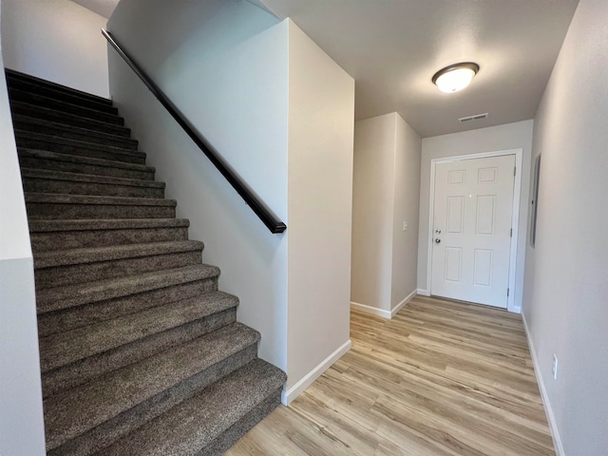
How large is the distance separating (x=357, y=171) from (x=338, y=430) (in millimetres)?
2556

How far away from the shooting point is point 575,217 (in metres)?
1.31

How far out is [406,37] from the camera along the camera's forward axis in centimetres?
170

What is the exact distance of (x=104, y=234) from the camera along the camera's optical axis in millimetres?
1865

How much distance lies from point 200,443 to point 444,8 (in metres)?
2.53

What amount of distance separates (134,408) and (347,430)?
1.10 m

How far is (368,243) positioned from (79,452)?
9.11 feet

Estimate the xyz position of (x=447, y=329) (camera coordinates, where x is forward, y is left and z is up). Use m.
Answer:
(2.75, -1.50, -1.05)

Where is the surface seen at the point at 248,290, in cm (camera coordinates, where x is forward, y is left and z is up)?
(183, 39, -43)

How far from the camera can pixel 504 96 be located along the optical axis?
8.08 feet

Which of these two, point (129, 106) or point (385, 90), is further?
point (129, 106)

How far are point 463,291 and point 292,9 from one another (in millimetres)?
3688

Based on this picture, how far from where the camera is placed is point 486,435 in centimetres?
146

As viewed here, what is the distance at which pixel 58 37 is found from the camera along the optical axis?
3686 millimetres

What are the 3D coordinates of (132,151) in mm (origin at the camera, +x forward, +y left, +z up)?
(2781, 1806, 806)

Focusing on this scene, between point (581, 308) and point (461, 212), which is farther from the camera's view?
point (461, 212)

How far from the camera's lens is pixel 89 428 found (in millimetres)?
1066

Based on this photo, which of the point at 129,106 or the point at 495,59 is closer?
the point at 495,59

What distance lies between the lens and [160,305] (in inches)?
67.8

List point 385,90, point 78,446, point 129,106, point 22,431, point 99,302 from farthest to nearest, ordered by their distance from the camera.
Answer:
point 129,106 > point 385,90 > point 99,302 > point 78,446 > point 22,431

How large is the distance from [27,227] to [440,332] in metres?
3.07

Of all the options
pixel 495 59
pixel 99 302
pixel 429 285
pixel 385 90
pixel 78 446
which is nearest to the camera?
pixel 78 446

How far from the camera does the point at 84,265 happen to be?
5.22 feet
